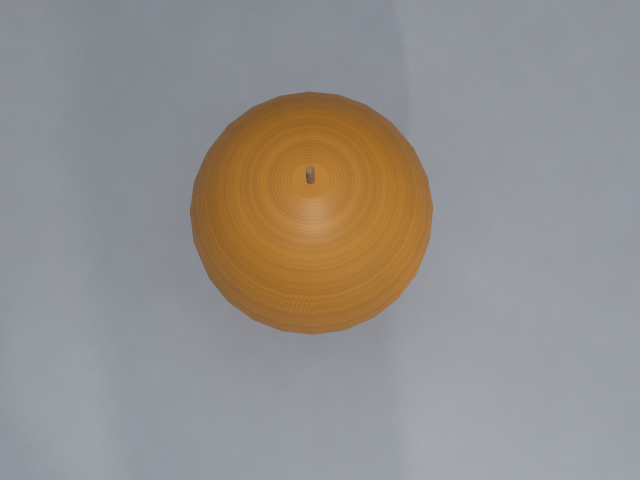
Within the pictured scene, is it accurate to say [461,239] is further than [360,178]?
Yes

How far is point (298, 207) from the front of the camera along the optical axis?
1.293ft

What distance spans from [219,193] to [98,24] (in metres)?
0.12

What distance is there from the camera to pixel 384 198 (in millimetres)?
400

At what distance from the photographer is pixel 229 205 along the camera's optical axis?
0.40m

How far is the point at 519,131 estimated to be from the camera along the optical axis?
475 mm

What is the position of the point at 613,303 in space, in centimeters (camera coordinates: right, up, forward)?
(10.0, -2.2, 45.9)

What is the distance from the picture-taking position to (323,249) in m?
0.40

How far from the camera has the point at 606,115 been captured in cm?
47.6

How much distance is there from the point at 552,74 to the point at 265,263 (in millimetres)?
145

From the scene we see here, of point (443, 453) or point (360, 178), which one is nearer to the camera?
point (360, 178)

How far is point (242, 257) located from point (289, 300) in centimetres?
1.9

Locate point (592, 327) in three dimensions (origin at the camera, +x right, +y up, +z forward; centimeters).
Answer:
(9.3, -3.0, 45.6)

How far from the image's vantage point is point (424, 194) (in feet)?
1.36

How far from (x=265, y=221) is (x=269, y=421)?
0.09 metres

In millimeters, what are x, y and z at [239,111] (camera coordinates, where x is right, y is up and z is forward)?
(-29, 46, 477)

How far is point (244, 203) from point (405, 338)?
89 mm

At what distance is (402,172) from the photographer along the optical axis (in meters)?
0.41

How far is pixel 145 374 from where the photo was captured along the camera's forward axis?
17.82 inches

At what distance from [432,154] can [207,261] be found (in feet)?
0.33
